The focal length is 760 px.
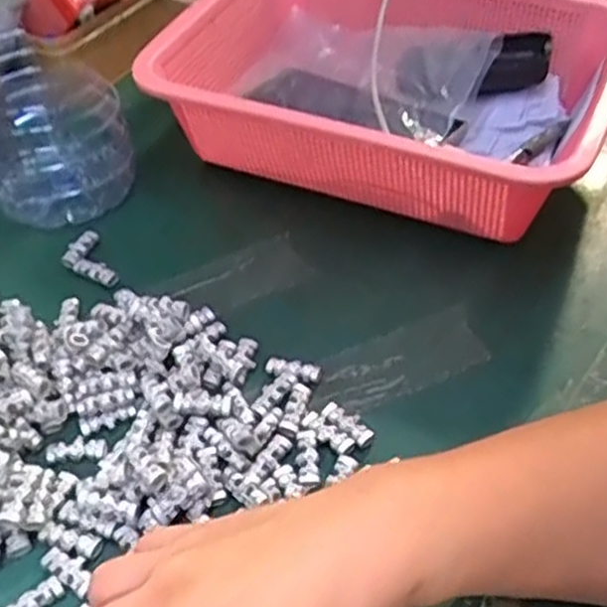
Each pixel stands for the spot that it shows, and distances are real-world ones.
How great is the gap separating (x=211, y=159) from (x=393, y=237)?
0.470 feet

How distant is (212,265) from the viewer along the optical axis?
48.8cm

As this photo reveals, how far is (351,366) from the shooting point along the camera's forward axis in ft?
1.40

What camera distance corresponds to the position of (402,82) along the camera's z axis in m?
0.54

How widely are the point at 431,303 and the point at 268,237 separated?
119 mm

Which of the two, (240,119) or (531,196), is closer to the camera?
(531,196)

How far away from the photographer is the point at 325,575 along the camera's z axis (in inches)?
9.98

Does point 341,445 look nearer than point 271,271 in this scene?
Yes

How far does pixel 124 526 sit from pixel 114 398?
71 millimetres

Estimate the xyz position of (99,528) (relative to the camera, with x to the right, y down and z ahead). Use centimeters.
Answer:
(-9.7, 10.7, 36.0)

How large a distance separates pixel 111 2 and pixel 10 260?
0.22 metres

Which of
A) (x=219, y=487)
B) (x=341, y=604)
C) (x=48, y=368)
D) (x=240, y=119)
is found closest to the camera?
(x=341, y=604)

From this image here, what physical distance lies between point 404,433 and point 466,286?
11.5 cm

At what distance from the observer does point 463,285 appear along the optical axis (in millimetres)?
463

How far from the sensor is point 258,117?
0.46 meters

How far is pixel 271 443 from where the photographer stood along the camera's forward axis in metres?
0.39

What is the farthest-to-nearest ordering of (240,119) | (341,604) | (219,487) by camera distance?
(240,119) → (219,487) → (341,604)

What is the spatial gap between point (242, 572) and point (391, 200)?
0.960ft

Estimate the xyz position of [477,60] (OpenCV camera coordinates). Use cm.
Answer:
(11.7, -16.3, 50.7)

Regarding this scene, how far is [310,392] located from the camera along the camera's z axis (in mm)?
409

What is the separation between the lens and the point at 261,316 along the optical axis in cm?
44.8

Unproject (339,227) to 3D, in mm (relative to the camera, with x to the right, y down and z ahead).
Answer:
(24, -51, 508)
